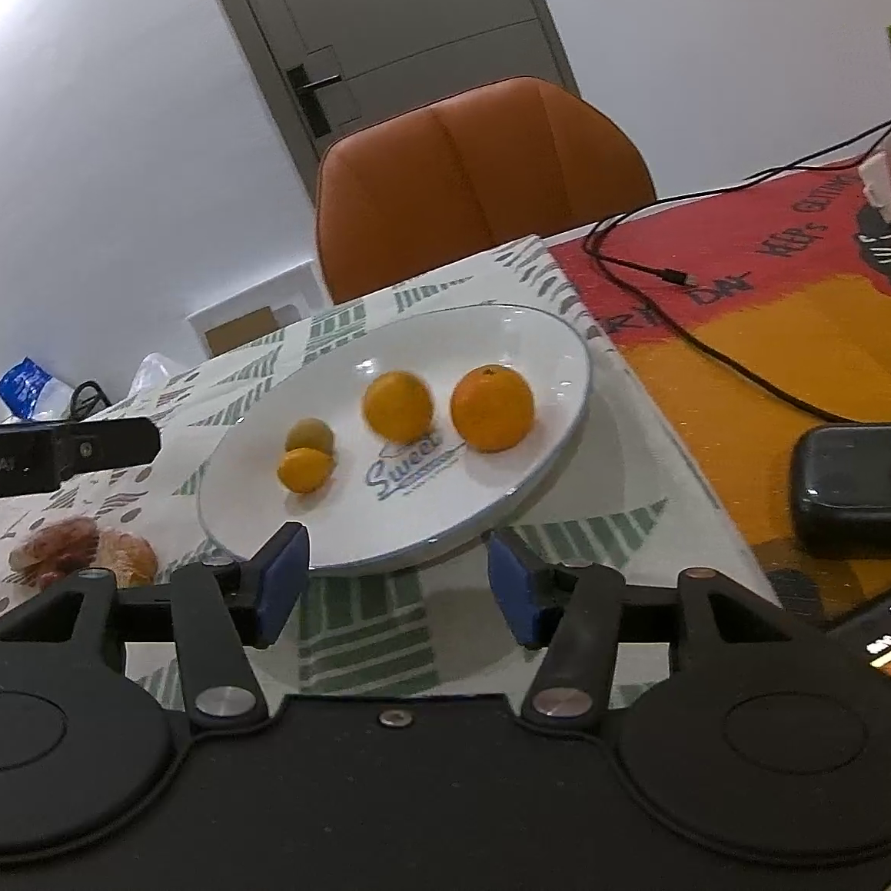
where is the white plate @ column 389, row 503 relative to the small orange fruit @ column 492, row 400 in camera left/right, up/down, forward/back terms? (in cm) Positive means right and up and forward. Return JSON.
=> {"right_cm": -4.7, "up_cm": -4.9, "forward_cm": 1.2}
Compared with 7 centimeters, is the small orange fruit @ column 492, row 400 wider? Return JSON.
=> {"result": false}
